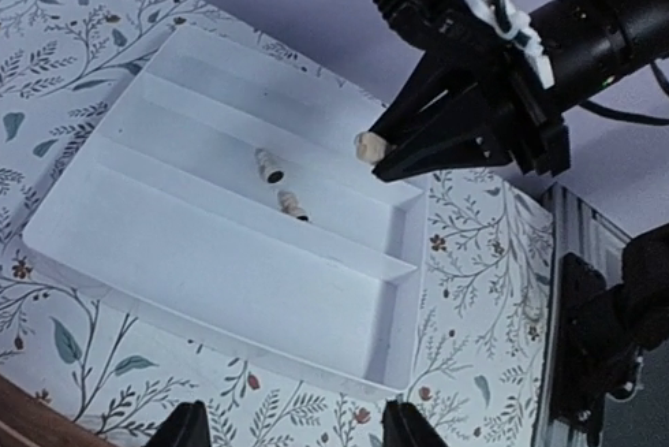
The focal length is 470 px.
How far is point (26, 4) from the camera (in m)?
0.416
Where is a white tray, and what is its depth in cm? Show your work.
Location: (160, 213)
Edges: (89, 139), (421, 276)
Size in the image = sqrt((421 - 89)^2 + (276 - 139)^2) = 359 px
Real size ≈ 26.8 cm
Distance = focal length * real size / size in the image = 470 * 26.8 / 359 = 35.1 cm
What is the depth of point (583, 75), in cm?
19.8
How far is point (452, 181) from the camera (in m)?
0.468
